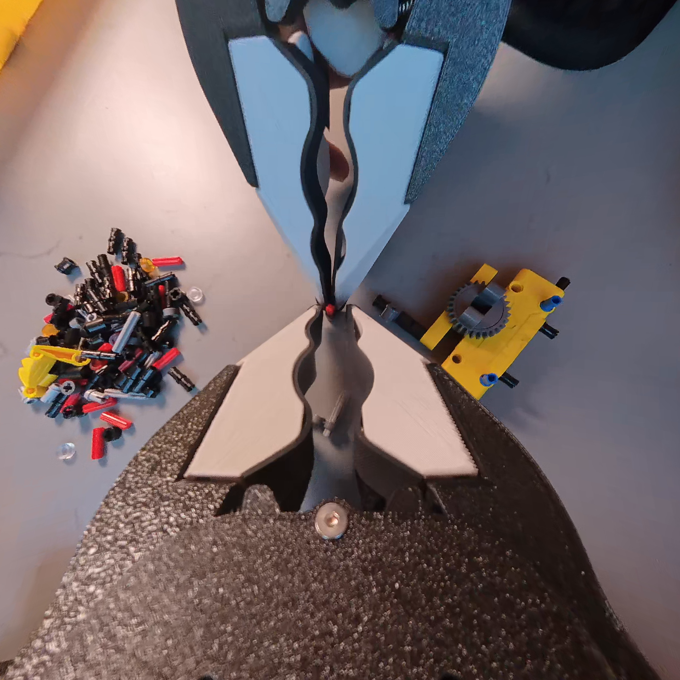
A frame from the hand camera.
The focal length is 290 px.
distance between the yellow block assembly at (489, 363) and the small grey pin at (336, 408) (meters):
0.080
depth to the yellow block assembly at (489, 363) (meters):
0.140
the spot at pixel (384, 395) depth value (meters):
0.085
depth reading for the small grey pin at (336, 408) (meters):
0.150
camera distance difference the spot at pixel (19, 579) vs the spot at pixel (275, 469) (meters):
0.079
